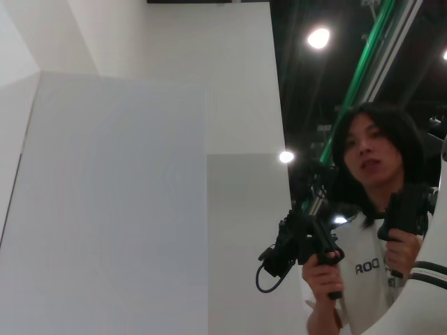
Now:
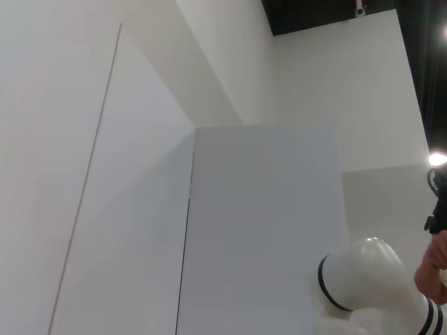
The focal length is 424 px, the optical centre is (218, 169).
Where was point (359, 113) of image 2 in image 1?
[225, 98]
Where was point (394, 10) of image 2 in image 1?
[267, 3]
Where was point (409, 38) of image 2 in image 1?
[275, 39]
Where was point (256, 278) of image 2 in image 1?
[98, 252]
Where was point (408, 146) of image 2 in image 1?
[266, 136]
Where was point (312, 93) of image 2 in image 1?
[182, 71]
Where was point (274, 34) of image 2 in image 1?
[149, 1]
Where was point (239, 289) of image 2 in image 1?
[74, 265]
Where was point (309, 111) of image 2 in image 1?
[177, 88]
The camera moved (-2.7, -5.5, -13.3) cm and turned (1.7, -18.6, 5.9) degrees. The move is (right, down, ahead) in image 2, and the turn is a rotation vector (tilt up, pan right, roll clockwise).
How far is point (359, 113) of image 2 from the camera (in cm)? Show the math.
In image 1: (225, 98)
Lens distortion: small
With the camera's turn undone = (225, 98) rotated by (-1.7, 18.6, -5.9) degrees = (361, 99)
Disparity in y = 99 - 113 = -14 px
Pixels from centre = 99 - 169 = -70 px
Depth = (focal length * move down - pixels from centre * move ahead) / disparity = (424 * (-5.5) - (-70) * (-13.3)) / (-14) = (-2332 - 931) / (-14) = -3263 / (-14) = 233.1 cm
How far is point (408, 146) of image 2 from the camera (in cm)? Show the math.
In image 1: (266, 136)
Lens distortion: small
With the camera's turn undone = (266, 136) rotated by (-1.7, 18.6, -5.9) degrees = (412, 133)
Disparity in y = 133 - 146 = -13 px
Pixels from centre = 133 - 169 = -36 px
Depth = (focal length * move down - pixels from centre * move ahead) / disparity = (424 * (-5.5) - (-36) * (-13.3)) / (-13) = (-2332 - 478.8) / (-13) = -2810.8 / (-13) = 216.2 cm
